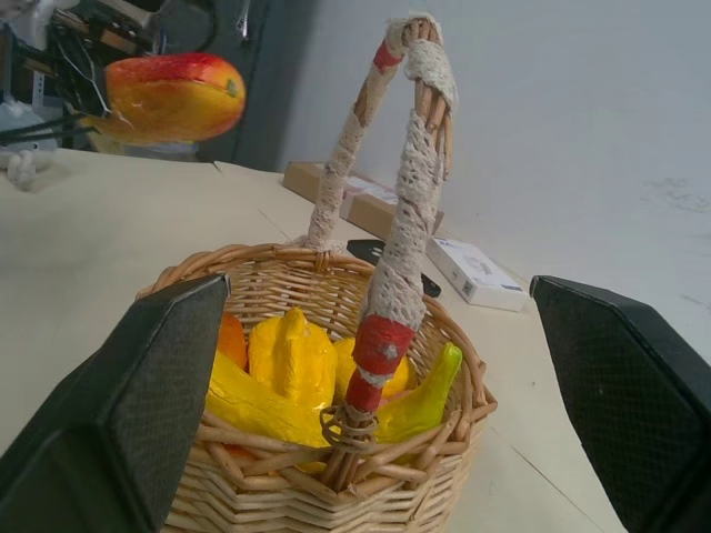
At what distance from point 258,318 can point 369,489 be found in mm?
186

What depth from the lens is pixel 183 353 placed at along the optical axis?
75 millimetres

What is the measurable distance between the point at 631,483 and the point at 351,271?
276 millimetres

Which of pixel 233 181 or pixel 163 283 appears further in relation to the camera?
pixel 233 181

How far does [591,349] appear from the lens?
7.7 centimetres

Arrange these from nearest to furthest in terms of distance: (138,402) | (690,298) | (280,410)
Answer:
(138,402) < (280,410) < (690,298)

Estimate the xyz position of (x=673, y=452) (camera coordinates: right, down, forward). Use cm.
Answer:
(4.4, 2.5, 5.8)

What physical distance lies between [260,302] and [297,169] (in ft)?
1.70

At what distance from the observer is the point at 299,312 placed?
302 mm

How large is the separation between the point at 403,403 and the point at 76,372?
175mm

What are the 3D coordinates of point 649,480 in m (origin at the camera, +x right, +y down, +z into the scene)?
(0.043, 0.031, 0.062)

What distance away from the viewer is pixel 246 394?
22.4cm

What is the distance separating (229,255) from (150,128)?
0.09m

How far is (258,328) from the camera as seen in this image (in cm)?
30.2

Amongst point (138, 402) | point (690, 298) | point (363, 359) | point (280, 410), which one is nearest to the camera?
point (138, 402)

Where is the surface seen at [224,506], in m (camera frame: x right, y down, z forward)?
(-0.045, 0.087, 0.157)

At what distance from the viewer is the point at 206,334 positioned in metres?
0.09

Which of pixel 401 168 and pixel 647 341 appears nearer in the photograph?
pixel 647 341

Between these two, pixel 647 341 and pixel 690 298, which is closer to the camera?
pixel 647 341

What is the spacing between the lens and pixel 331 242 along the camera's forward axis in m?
0.34

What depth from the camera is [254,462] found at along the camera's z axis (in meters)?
0.15

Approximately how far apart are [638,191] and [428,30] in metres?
0.64

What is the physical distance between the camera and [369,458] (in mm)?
161
